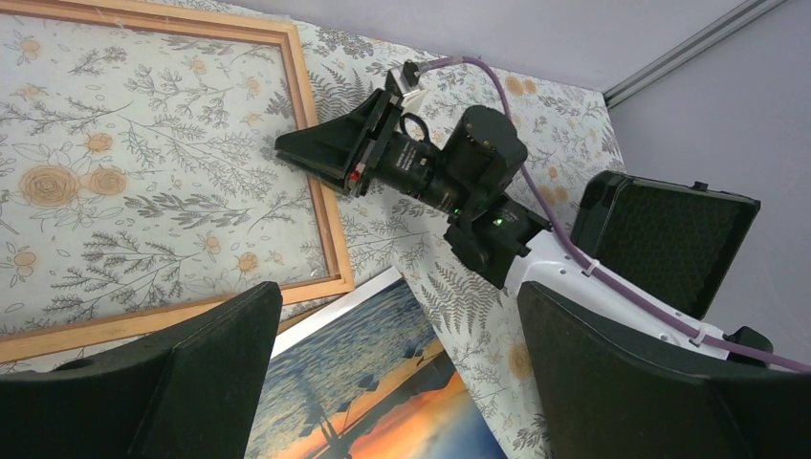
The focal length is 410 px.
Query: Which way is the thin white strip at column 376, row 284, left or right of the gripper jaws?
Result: left
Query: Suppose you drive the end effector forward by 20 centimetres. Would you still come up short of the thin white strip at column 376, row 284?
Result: no
